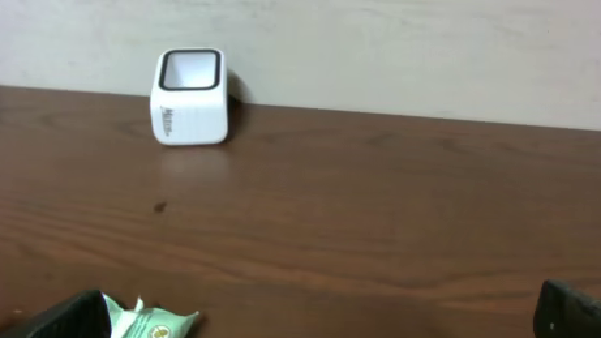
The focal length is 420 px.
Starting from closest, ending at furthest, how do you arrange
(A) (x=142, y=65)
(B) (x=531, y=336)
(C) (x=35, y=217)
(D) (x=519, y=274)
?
(B) (x=531, y=336), (D) (x=519, y=274), (C) (x=35, y=217), (A) (x=142, y=65)

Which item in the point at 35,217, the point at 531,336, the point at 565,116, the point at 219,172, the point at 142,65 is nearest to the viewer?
the point at 531,336

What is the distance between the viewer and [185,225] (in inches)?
15.33

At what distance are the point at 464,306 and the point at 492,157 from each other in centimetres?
25.4

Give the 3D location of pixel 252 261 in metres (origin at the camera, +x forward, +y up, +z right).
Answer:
(0.349, -0.076, -0.039)

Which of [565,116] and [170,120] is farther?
[565,116]

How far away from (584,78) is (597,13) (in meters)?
0.082

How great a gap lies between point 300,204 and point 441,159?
190 mm

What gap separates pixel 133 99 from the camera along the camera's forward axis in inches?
25.42

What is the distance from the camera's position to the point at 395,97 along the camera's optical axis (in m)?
0.596

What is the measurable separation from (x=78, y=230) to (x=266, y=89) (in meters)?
0.331

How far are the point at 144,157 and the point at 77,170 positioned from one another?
7.0 centimetres

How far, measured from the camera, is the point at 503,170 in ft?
1.568

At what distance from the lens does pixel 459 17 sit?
20.89 inches

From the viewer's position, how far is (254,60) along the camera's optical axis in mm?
604

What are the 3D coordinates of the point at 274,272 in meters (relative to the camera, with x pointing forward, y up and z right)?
(0.339, -0.082, -0.020)

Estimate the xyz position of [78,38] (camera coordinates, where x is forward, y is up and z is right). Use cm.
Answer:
(63.1, 19.3, -32.7)

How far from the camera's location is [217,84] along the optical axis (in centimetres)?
51.3

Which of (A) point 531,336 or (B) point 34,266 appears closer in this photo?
(A) point 531,336

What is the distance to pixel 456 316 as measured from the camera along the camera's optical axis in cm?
30.0

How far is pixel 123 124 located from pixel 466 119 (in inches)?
18.58

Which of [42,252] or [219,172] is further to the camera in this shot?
[219,172]

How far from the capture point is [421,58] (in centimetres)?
56.3
